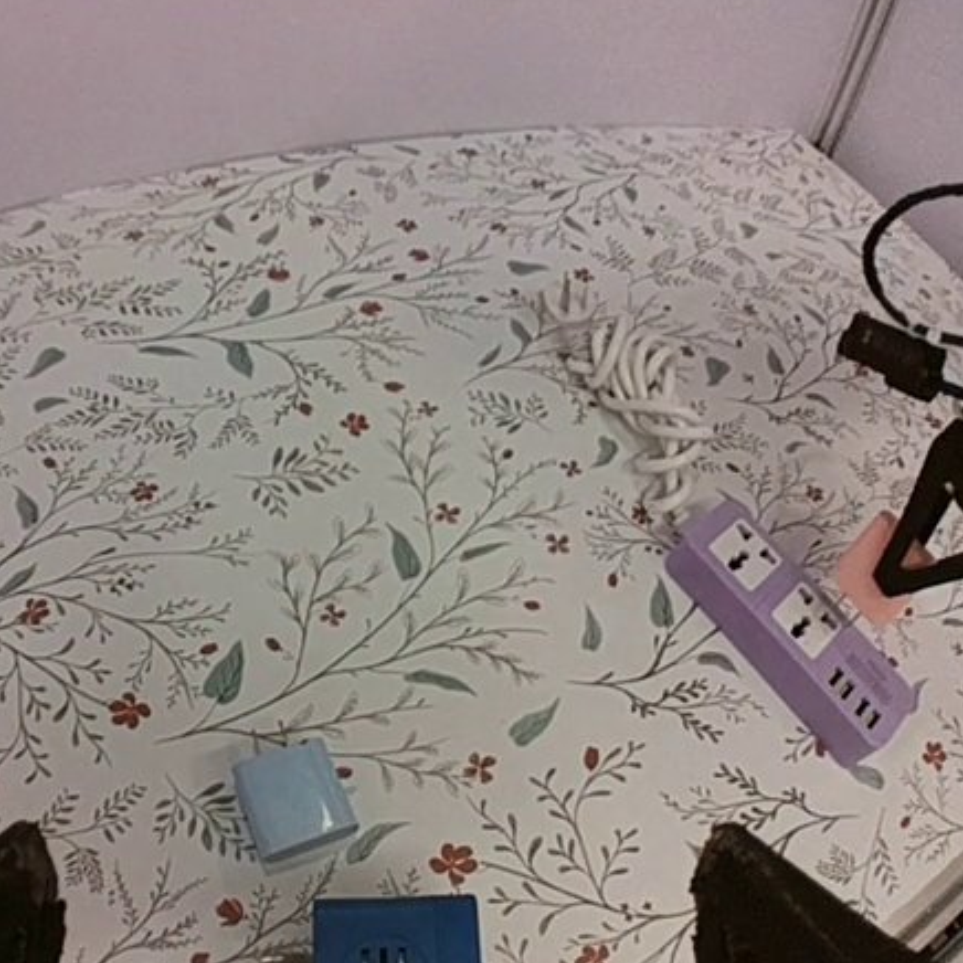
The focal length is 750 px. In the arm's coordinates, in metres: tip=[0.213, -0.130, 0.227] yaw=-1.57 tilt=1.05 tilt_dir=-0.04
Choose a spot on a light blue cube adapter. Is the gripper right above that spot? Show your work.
Light blue cube adapter: pixel (294, 800)
Going straight down, the gripper lands at: (338, 928)
Offset right in the picture ≈ -0.018 m
Offset up in the picture ≈ 0.054 m
Picture right, in the arm's axes = (cos(yaw), sin(yaw)) = (cos(-1.57), sin(-1.57)) = (0.001, -1.000)
Picture up, in the arm's axes = (-sin(yaw), cos(yaw)) = (1.000, 0.001)
Move = offset right × picture right + offset up × picture up = -0.018 × (0.001, -1.000) + 0.054 × (1.000, 0.001) = (0.054, 0.018) m
Target = tip + move = (0.213, -0.130) + (0.054, 0.018) = (0.267, -0.112) m
Distance to move = √(0.054² + 0.018²) = 0.057 m
Lined up (within 0.02 m)? 0.057 ≥ 0.02, so no
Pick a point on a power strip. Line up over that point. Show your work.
Power strip: pixel (760, 597)
Going straight down, the gripper lands at: (338, 928)
Offset right in the picture ≈ 0.214 m
Offset up in the picture ≈ 0.151 m
Picture right, in the arm's axes = (cos(yaw), sin(yaw)) = (cos(-1.57), sin(-1.57)) = (0.001, -1.000)
Picture up, in the arm's axes = (-sin(yaw), cos(yaw)) = (1.000, 0.001)
Move = offset right × picture right + offset up × picture up = 0.214 × (0.001, -1.000) + 0.151 × (1.000, 0.001) = (0.151, -0.214) m
Target = tip + move = (0.213, -0.130) + (0.151, -0.214) = (0.364, -0.344) m
Distance to move = √(0.151² + (-0.214)²) = 0.262 m
Lined up already (within 0.02 m)? 0.262 ≥ 0.02, so no
